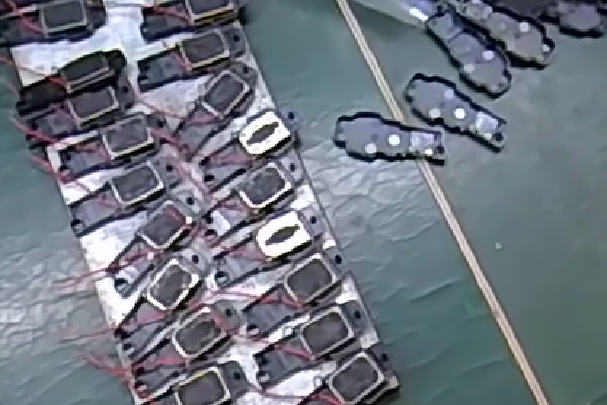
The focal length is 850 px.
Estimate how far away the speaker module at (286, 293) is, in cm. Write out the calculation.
Edge pixels: (245, 331), (341, 258)
Real size ≈ 3.9 cm
Size in the image = √((341 − 245)² + (331 − 258)²) = 121 px
Distance from the camera = focal length × real size ÷ size in the image = 850 × 3.9 ÷ 121 = 27.4 cm
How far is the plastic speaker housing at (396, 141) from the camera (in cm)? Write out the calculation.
Edge pixels: (333, 135), (443, 139)
Real size ≈ 3.9 cm
Size in the image = √((443 − 333)² + (139 − 135)²) = 110 px
Distance from the camera = focal length × real size ÷ size in the image = 850 × 3.9 ÷ 110 = 30.1 cm
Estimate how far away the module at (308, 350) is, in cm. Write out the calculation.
Edge pixels: (256, 370), (363, 317)
Real size ≈ 3.8 cm
Size in the image = √((363 − 256)² + (370 − 317)²) = 119 px
Distance from the camera = focal length × real size ÷ size in the image = 850 × 3.8 ÷ 119 = 27.1 cm
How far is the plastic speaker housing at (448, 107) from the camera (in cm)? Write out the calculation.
Edge pixels: (404, 88), (504, 129)
Real size ≈ 3.8 cm
Size in the image = √((504 − 404)² + (129 − 88)²) = 108 px
Distance from the camera = focal length × real size ÷ size in the image = 850 × 3.8 ÷ 108 = 29.9 cm
